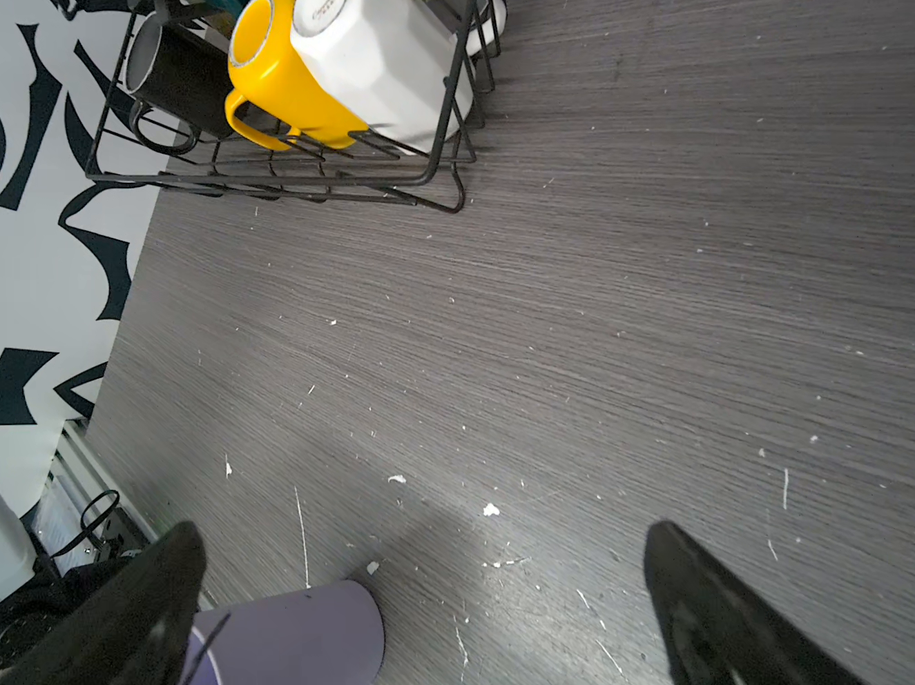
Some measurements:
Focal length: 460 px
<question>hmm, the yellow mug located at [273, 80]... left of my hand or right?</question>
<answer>left</answer>
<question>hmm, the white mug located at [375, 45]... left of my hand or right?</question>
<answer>left</answer>
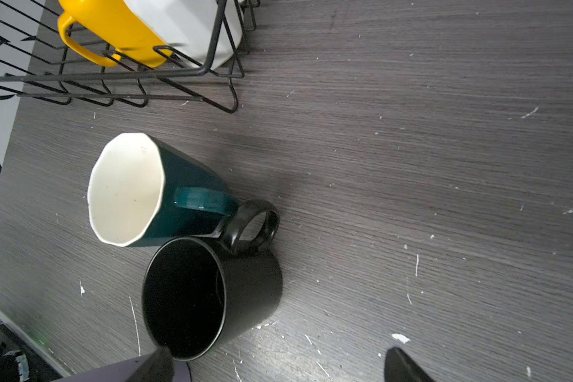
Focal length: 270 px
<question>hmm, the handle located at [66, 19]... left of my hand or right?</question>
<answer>left</answer>
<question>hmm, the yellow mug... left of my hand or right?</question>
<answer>left</answer>
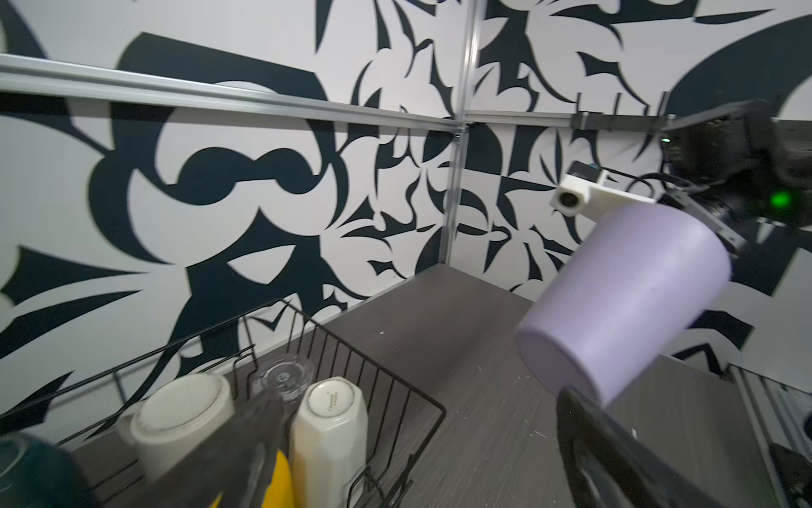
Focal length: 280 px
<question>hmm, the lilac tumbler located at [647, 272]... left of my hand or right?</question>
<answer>right</answer>
